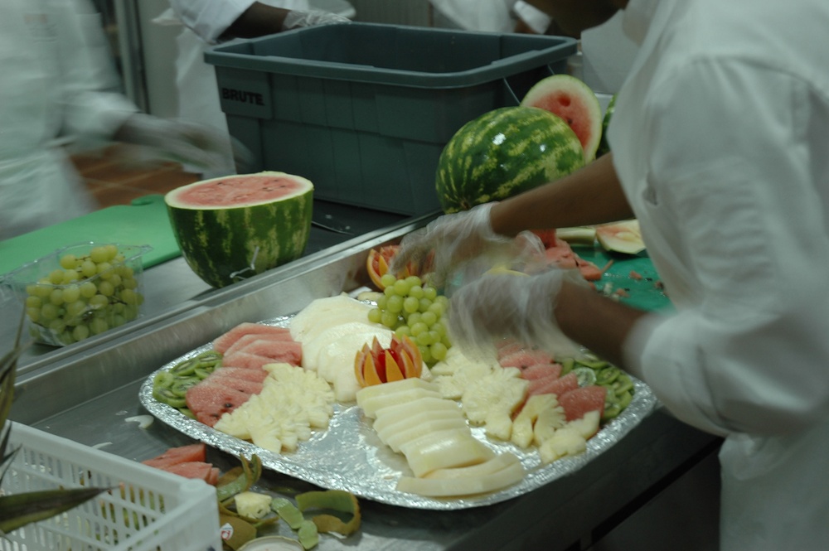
How far is the green plastic bin @ (371, 102) to the fruit platter @ (396, 401)? In cm, please. Digits only.
68
Please tell me how long the fruit platter is. In cm, please. Digits only.
62
Which is nearer to the camera, would you say: the silver serving tray or the green plastic bin?
silver serving tray
